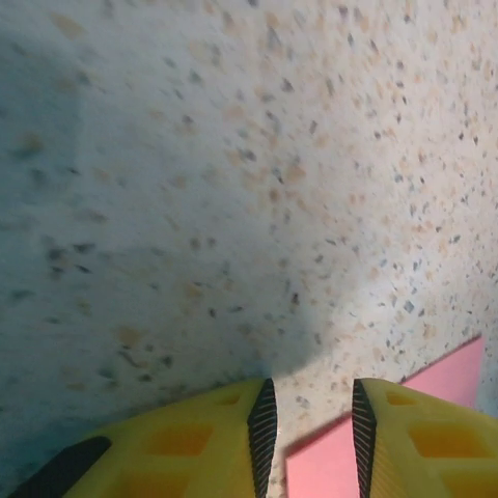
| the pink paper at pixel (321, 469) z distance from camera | 11 centimetres. |
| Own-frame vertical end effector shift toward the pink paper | Down. |
